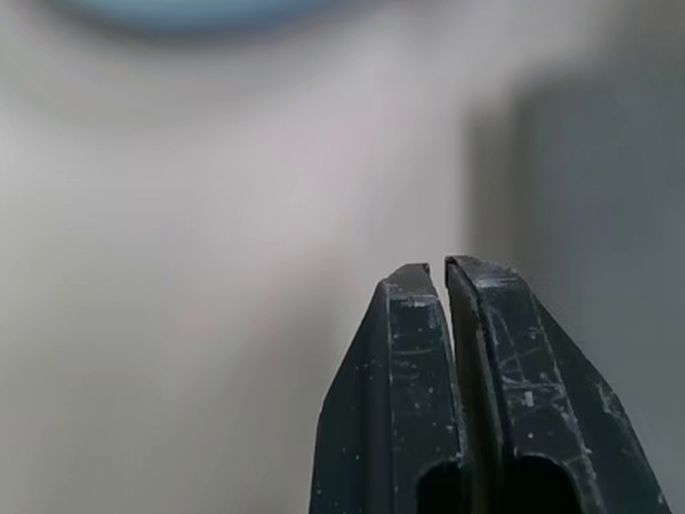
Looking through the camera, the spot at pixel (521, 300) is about 0.079 metres away.
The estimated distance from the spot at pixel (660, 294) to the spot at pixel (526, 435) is 0.102 metres.
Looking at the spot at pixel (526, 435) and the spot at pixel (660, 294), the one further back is the spot at pixel (660, 294).
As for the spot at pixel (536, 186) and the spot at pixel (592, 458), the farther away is the spot at pixel (536, 186).
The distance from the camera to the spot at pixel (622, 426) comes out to 0.066 metres.
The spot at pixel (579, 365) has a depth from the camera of 0.071 metres.
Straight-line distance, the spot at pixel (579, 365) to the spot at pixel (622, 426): 0.008 metres.
